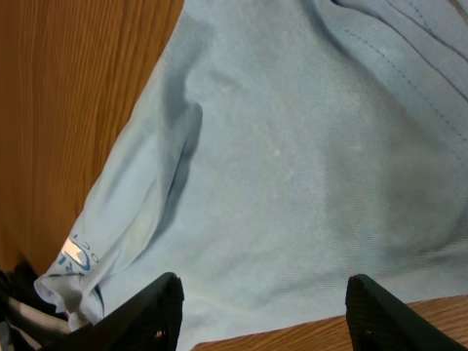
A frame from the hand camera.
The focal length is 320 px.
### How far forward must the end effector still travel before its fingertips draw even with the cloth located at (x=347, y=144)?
0.066 m

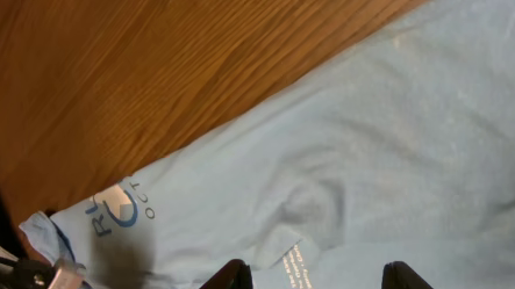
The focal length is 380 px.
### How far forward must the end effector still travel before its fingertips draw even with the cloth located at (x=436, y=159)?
0.162 m

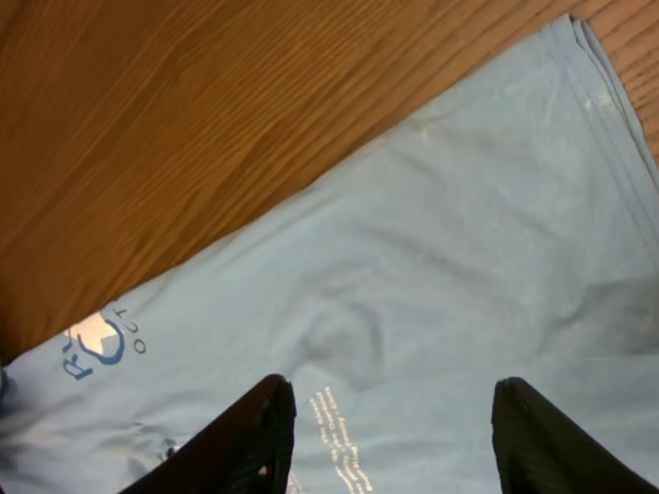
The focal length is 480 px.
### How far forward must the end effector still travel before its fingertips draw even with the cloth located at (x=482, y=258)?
0.174 m

